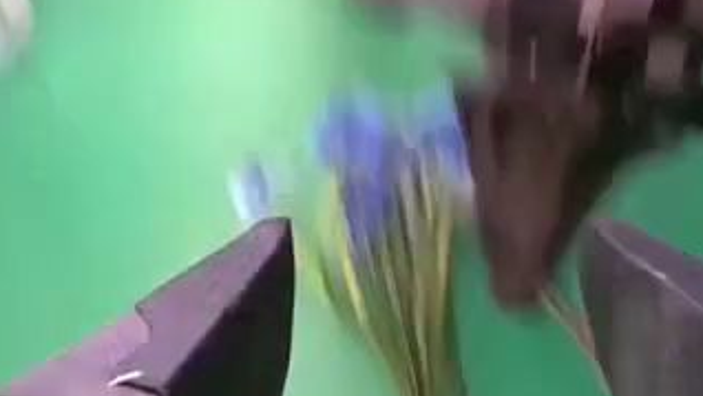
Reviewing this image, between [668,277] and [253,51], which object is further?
[253,51]

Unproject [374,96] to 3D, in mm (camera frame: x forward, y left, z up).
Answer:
(437, -14, 63)

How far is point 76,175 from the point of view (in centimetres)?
42.2

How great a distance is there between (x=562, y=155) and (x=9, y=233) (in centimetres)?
32.3

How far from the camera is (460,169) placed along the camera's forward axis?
402mm

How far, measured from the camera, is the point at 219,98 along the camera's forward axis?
1.445ft

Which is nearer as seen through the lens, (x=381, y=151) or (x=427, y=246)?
(x=427, y=246)

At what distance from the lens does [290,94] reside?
17.33 inches

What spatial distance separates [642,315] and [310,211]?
1.068 feet

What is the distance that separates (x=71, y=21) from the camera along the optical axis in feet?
1.539

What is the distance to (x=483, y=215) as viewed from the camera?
0.779 ft

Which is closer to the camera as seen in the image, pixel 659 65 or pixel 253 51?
pixel 659 65

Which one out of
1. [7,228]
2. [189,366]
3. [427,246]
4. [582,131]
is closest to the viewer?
[189,366]

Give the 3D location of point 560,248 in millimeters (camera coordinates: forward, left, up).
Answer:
(230, -67, -16)

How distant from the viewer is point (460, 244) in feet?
1.293

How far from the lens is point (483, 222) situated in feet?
0.781

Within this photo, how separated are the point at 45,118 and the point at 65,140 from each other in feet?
0.071

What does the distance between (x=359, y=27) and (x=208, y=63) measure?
9.9 cm

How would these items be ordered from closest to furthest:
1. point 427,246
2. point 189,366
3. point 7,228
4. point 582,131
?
1. point 189,366
2. point 582,131
3. point 427,246
4. point 7,228

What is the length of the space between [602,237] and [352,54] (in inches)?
14.45

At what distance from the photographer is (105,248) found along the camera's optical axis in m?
0.403

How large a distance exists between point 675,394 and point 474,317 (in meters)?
0.302

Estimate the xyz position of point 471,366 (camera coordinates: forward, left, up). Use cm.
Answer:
(36.8, -6.1, -8.4)
